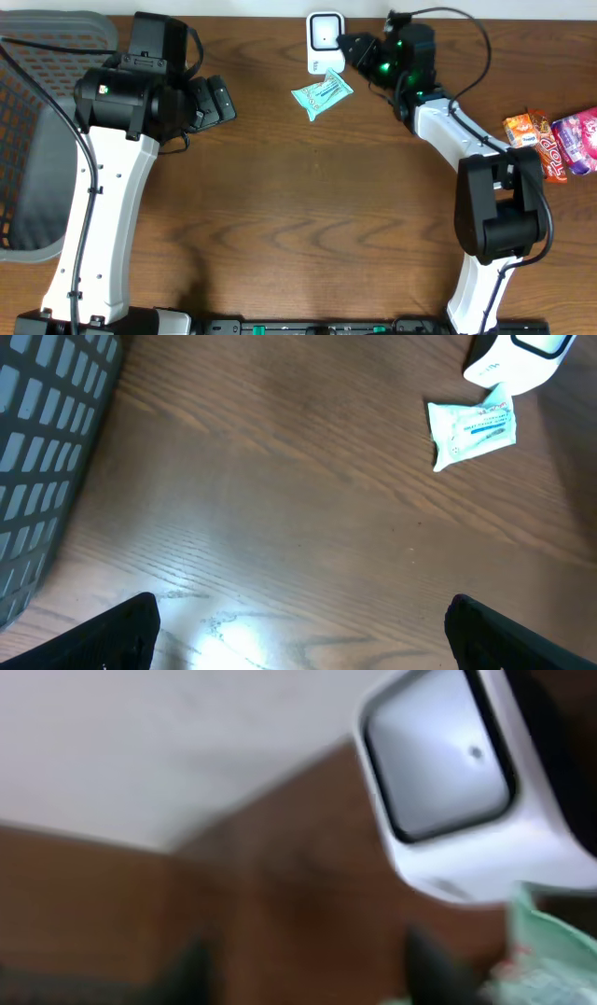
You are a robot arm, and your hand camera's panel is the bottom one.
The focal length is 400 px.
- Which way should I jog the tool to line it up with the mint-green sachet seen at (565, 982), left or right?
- Right.
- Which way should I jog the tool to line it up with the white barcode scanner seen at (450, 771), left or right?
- Right.
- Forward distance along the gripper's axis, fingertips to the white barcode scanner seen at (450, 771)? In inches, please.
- ~4 inches.
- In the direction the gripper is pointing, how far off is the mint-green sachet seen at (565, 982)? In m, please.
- ~0.05 meters.
